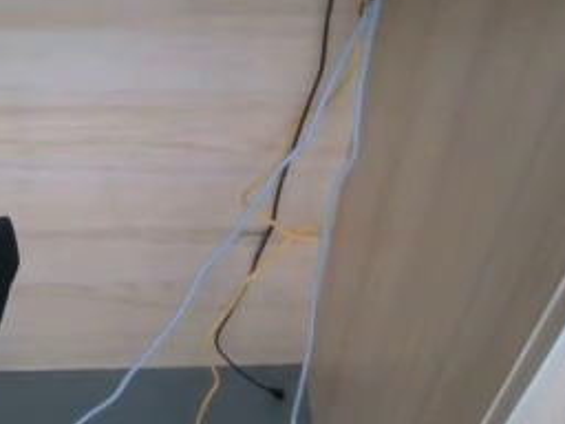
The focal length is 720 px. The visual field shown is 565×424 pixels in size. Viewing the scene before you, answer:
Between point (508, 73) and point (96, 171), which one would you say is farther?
point (96, 171)

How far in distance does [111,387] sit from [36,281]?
0.23 metres

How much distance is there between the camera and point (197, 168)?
94.4 cm

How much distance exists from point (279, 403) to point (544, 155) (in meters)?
0.80

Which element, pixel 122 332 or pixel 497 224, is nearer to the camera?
pixel 497 224

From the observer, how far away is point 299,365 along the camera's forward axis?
1.24 m

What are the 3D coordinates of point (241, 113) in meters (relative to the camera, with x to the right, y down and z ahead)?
(-0.052, -0.114, 0.895)

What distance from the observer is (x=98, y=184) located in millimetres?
949

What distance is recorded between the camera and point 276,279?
108.9 cm

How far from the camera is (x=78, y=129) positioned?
0.89 m

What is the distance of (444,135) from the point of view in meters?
0.64

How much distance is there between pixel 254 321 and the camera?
115.1cm

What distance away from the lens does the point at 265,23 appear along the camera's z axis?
32.31 inches

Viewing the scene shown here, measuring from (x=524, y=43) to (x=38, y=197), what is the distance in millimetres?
664

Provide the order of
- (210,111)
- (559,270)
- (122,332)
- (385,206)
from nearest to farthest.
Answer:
(559,270) < (385,206) < (210,111) < (122,332)

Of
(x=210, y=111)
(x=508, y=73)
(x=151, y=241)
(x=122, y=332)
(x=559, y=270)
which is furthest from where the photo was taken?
(x=122, y=332)

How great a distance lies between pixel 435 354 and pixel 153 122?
446 millimetres

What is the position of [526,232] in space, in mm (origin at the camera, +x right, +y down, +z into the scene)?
(161, 16, 498)

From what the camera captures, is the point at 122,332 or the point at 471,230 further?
the point at 122,332

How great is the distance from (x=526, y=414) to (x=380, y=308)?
30.4 cm

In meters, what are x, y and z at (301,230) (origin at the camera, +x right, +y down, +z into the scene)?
(0.023, 0.030, 1.026)

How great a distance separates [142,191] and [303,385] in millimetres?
453

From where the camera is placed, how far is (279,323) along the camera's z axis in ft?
3.81
